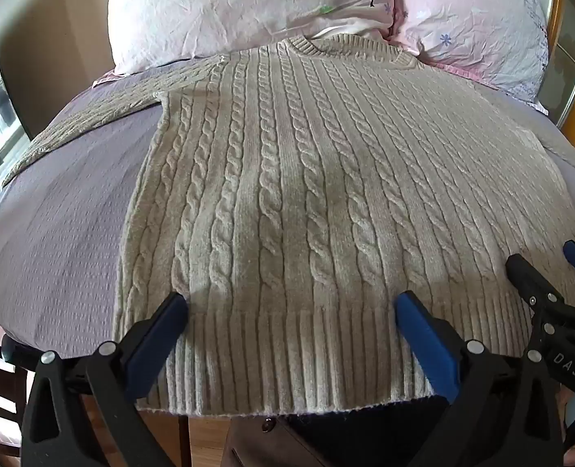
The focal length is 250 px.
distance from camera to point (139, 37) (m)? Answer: 0.272 metres
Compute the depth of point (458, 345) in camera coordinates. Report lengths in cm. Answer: 6.5 centimetres
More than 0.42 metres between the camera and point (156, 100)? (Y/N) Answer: N
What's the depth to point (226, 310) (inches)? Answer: 4.2 inches
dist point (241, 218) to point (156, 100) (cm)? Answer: 22.4 centimetres
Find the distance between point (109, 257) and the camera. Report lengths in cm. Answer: 12.3 centimetres
